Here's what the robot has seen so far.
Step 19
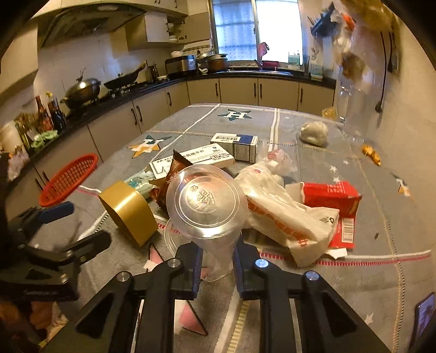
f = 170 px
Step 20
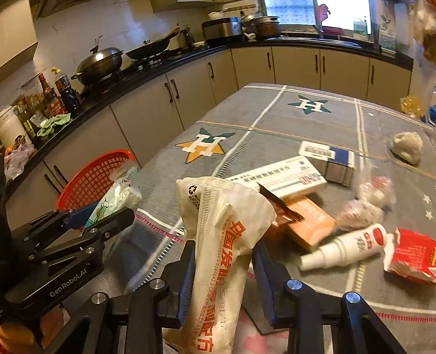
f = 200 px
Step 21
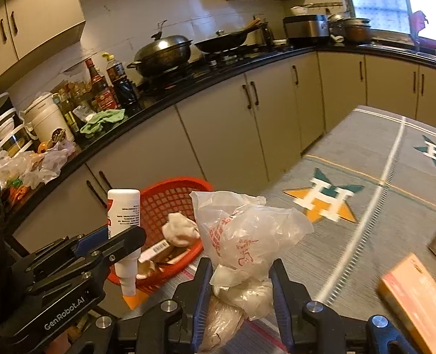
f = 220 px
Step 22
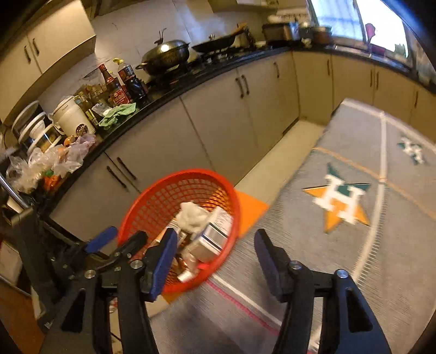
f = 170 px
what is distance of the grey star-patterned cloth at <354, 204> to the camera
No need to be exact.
16 centimeters.

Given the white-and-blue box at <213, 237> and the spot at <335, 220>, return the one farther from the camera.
The white-and-blue box at <213, 237>.

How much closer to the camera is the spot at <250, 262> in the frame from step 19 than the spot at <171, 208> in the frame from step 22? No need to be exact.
26 centimeters.

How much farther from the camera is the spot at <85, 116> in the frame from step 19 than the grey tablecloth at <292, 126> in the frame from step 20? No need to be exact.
33 centimeters.

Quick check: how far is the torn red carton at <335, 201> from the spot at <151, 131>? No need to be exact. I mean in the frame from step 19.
45 centimeters.

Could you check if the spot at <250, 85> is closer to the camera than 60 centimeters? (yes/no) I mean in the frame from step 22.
No.

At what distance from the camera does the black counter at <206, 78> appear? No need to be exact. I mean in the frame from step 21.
85 centimeters.

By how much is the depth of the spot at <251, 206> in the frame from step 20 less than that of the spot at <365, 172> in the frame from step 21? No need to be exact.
16 centimeters.

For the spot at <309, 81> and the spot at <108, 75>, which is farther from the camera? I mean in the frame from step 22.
The spot at <309, 81>.

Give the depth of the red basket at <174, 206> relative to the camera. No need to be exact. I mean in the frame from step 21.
41 centimeters.

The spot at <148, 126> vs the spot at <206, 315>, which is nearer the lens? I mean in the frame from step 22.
The spot at <206, 315>.

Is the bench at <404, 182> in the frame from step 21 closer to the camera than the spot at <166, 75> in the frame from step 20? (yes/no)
Yes.

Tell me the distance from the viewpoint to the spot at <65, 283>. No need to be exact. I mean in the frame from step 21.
10 centimeters.

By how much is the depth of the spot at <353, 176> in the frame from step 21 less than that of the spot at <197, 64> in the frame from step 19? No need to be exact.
118 centimeters.

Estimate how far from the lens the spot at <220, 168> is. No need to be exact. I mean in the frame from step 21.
105 centimeters.

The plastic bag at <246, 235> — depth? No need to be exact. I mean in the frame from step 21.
9 centimeters.

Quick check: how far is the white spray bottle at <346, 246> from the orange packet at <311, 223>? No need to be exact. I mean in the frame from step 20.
4 centimeters.

